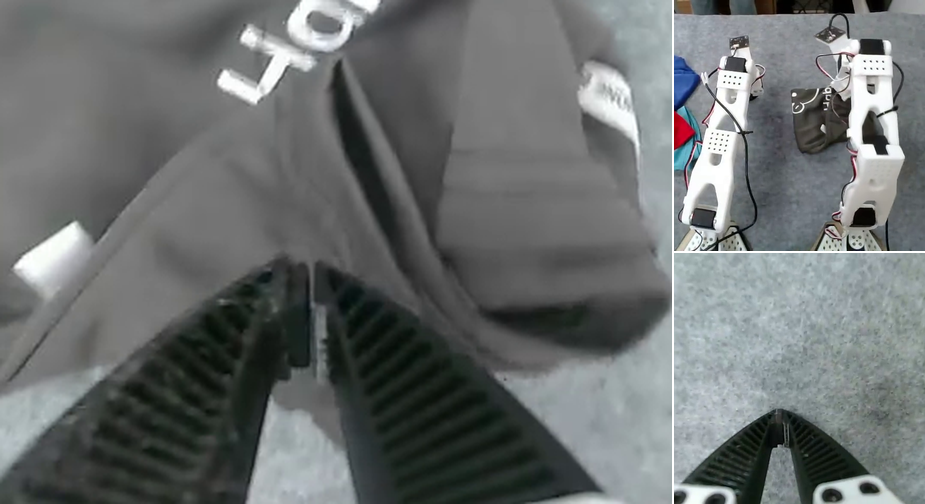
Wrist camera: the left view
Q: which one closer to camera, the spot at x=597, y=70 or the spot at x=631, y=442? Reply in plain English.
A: The spot at x=597, y=70 is the nearer one.
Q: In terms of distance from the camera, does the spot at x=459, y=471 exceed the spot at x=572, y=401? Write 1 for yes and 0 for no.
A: 0
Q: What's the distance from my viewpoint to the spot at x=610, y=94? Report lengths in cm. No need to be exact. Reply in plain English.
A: About 17 cm from the camera.
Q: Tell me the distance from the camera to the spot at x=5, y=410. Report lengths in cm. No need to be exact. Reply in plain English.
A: Approximately 22 cm.
